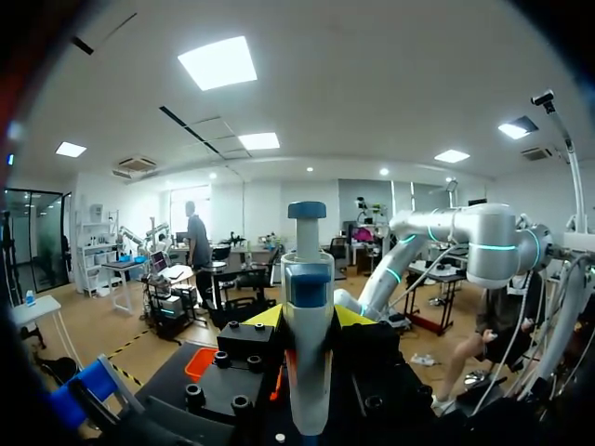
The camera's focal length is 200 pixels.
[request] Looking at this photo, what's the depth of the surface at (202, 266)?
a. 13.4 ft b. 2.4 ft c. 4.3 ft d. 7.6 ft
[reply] d
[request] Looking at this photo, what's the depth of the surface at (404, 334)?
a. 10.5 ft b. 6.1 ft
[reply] b
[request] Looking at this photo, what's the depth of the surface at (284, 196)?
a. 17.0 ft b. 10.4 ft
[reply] a
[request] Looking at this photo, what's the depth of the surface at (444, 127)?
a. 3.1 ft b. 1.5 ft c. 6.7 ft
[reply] c
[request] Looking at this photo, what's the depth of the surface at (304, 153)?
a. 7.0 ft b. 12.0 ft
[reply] b
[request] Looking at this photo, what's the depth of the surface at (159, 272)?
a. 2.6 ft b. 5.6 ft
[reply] b
